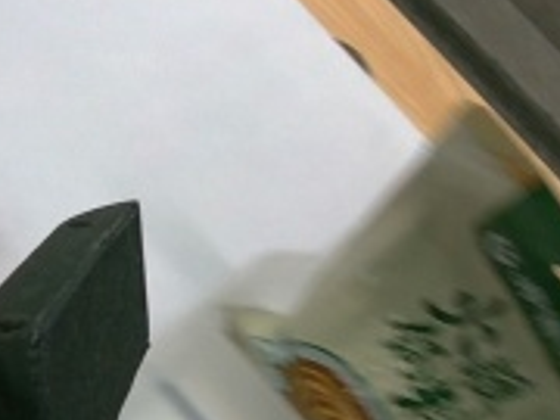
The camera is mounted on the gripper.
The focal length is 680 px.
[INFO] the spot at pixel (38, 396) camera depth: 6.8 centimeters
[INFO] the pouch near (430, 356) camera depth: 23.8 centimeters
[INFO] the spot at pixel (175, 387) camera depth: 29.0 centimeters
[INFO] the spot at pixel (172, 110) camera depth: 35.1 centimeters
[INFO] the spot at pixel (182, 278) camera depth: 31.2 centimeters
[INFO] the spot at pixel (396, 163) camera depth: 39.0 centimeters
